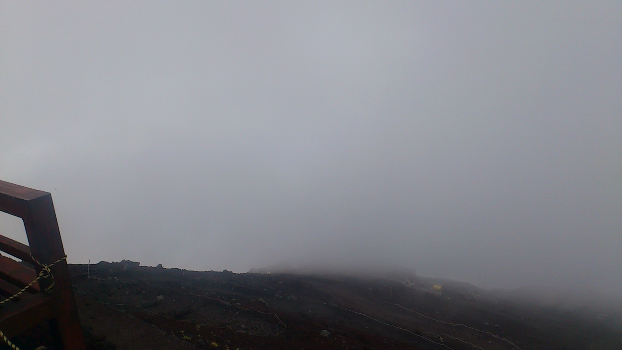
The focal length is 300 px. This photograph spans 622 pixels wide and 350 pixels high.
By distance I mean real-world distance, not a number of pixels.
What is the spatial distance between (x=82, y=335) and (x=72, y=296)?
53cm

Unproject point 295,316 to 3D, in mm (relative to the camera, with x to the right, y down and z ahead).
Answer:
(-650, 5962, 12812)

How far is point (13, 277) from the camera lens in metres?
4.08

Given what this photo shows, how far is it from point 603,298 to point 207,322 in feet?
133

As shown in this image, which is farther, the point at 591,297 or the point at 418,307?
the point at 591,297

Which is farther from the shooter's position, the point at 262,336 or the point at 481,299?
the point at 481,299

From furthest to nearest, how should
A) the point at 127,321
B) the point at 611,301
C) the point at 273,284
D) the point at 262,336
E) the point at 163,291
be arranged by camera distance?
the point at 611,301 → the point at 273,284 → the point at 163,291 → the point at 262,336 → the point at 127,321

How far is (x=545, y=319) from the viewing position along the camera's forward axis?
21031 millimetres

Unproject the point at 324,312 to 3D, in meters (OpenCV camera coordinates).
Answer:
(0.67, 6.96, 15.38)

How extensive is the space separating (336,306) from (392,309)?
4729 millimetres

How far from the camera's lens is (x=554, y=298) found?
29.6m

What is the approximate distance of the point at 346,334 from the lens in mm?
11609

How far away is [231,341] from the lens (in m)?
8.91

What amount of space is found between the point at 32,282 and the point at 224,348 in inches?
223

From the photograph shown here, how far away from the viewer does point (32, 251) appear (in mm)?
3727

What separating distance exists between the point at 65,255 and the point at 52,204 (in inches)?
27.1

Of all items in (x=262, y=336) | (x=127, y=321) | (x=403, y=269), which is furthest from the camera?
(x=403, y=269)

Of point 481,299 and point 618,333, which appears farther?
point 481,299

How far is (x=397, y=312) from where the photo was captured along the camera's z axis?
18.7 metres

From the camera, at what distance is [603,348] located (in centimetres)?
1698

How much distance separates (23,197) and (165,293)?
9.83 m

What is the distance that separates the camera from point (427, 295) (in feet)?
78.3

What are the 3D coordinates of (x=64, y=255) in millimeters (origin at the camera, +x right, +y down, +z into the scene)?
(-3095, 1009, 3814)
